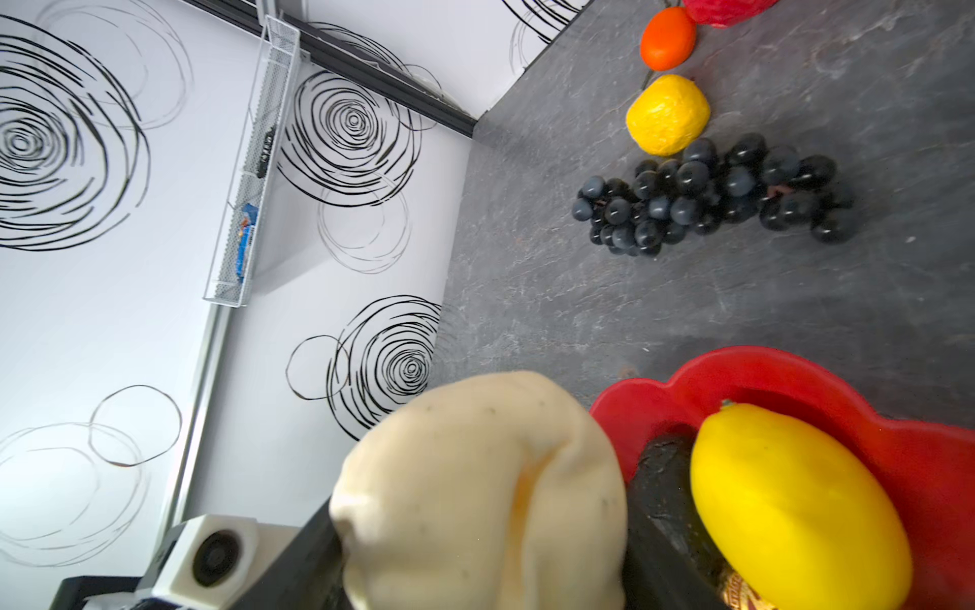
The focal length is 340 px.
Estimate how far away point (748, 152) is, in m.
0.208
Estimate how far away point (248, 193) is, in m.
0.564
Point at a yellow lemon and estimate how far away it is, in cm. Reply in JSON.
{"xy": [797, 511], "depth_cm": 13.6}
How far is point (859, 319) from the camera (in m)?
0.176
